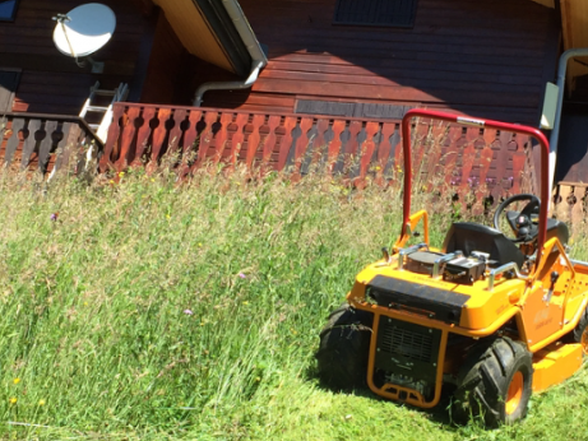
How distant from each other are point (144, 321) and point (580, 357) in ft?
9.97

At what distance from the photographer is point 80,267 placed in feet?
18.5

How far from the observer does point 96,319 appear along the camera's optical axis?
17.1 feet

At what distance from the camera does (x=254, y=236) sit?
22.0 feet

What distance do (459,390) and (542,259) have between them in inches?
45.5

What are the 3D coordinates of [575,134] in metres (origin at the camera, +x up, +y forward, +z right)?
(1.24, 13.75, 4.03)

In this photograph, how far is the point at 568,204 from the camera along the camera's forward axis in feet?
35.4

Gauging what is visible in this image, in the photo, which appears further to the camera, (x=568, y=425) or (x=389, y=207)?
(x=389, y=207)

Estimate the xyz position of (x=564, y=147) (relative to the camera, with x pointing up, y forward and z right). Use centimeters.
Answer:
(106, 1375, 386)

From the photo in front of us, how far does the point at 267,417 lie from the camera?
5.33 meters

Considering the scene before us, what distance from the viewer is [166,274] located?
19.1 ft

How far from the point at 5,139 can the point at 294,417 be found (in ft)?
23.7

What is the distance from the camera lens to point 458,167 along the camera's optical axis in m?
10.6

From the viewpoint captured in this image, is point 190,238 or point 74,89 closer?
point 190,238

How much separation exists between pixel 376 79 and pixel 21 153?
5.19 metres

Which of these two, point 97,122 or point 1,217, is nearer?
point 1,217

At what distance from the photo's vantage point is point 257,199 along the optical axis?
24.0 ft

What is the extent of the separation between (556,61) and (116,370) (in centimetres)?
989

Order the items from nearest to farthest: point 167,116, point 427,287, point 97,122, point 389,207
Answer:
point 427,287 < point 389,207 < point 167,116 < point 97,122

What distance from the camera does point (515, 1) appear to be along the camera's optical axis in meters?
13.7

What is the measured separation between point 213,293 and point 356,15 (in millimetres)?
9327

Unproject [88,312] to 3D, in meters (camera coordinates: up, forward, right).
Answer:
(-0.48, 5.19, -1.05)

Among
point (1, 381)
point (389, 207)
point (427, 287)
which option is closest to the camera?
point (1, 381)
